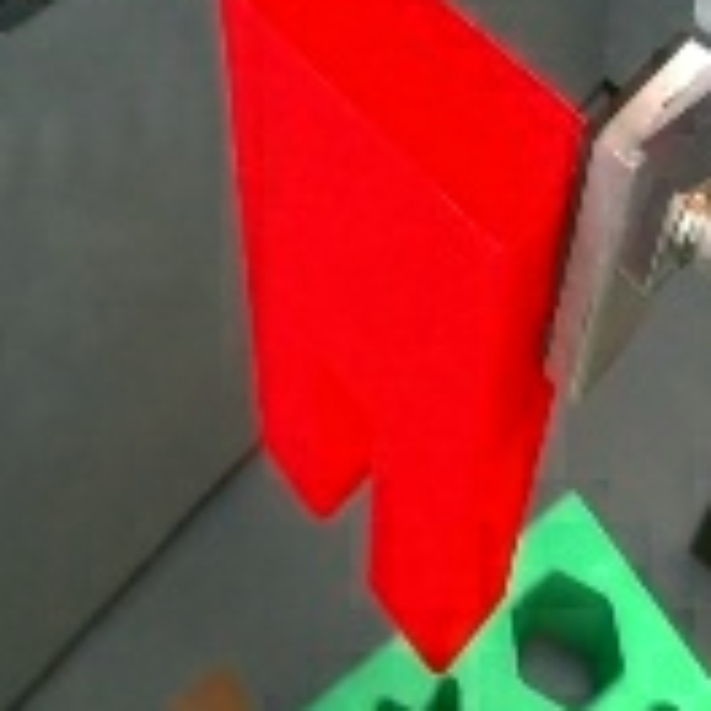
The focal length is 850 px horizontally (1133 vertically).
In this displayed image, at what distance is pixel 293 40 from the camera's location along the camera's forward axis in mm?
131

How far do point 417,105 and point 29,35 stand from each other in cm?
35.6

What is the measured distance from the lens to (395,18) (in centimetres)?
13.4

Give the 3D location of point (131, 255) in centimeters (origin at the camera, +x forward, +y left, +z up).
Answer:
(44.9, 11.8, 4.0)

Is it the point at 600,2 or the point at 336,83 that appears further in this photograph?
the point at 600,2

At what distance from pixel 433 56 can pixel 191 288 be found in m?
0.352

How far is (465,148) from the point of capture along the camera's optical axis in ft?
0.389

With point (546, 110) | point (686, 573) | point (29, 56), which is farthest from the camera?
point (686, 573)

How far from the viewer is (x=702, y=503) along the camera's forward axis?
0.473 meters

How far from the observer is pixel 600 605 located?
396mm

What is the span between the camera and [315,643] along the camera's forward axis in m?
0.436

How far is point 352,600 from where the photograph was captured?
44.6 cm

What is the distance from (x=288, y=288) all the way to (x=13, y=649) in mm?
320

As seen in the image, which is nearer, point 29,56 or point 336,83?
point 336,83

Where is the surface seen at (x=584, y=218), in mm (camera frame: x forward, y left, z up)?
(111, -30, 14)

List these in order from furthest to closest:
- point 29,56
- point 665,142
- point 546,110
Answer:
point 29,56 → point 546,110 → point 665,142

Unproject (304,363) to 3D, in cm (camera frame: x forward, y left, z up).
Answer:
(17.4, 1.0, -0.1)

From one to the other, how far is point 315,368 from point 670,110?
0.088m

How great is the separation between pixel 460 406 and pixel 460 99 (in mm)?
36

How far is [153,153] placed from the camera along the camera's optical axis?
0.455 metres

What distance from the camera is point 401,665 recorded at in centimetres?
37.6

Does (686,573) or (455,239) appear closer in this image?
(455,239)

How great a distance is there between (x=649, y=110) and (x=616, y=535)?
0.387m
